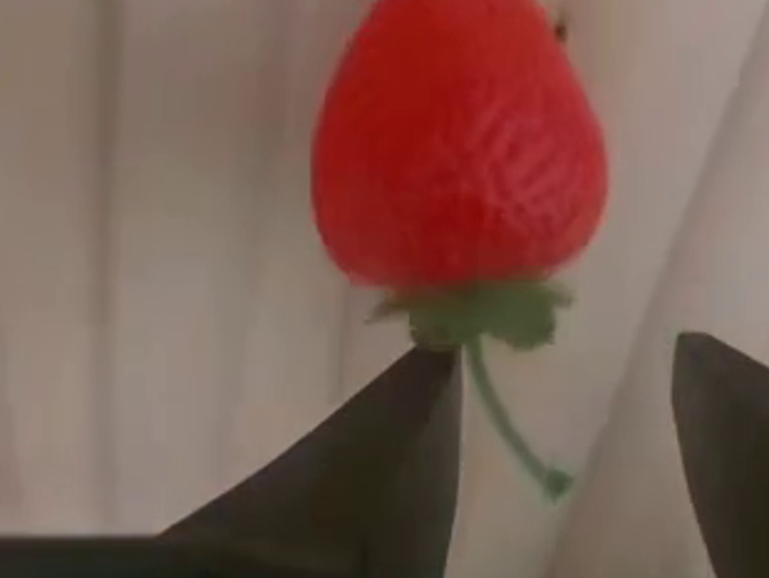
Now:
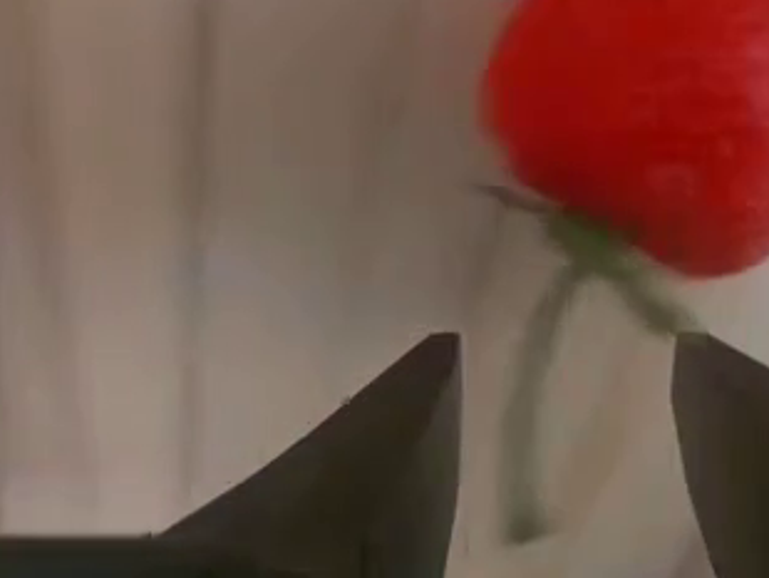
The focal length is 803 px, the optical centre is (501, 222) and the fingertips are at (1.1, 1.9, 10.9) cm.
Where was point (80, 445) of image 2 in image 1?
[6, 465]
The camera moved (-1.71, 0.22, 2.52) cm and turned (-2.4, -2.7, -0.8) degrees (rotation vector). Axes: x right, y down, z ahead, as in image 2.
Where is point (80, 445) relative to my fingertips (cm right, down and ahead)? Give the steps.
Match in image 1: (6, 465)
Lens distortion: small, but the point shifts too little to triangulate reliably
Estimated depth ~ 12.0 cm
Right of the camera = (x - centre x) * depth / focal length = (80 - 501) * 12.0 / 803 = -6.3 cm
Down from the camera = (y - centre y) * depth / focal length = (445 - 222) * 12.0 / 803 = 3.3 cm
From the fingertips = (right, down, depth) - fingertips = (-6.3, 3.3, 12.0) - (1.1, 1.9, 10.9) = (-7.4, 1.4, 1.1) cm
Would the fingertips close on that exact spot? no
